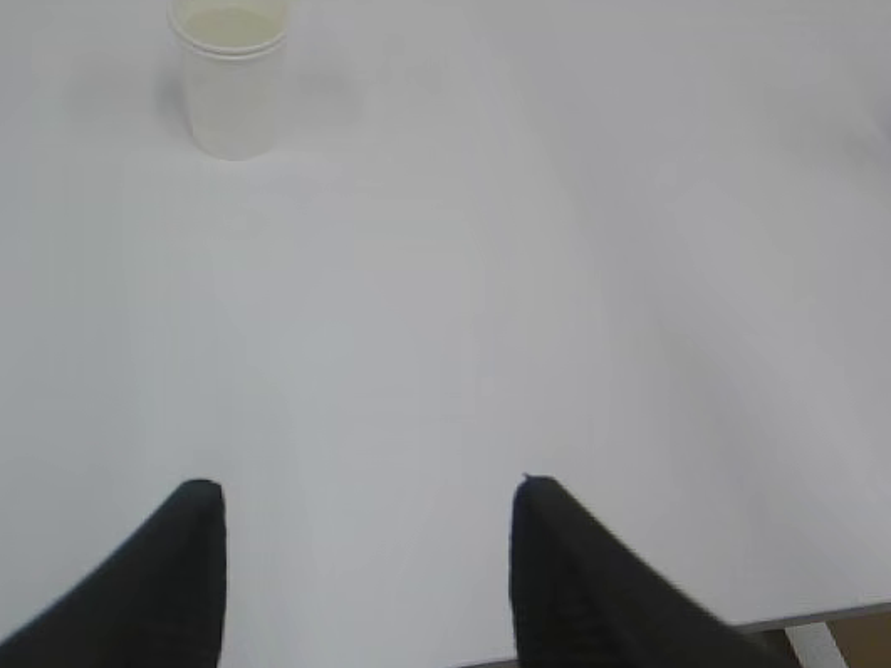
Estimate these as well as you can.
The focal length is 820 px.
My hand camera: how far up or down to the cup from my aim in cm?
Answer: Up: 6.5 cm.
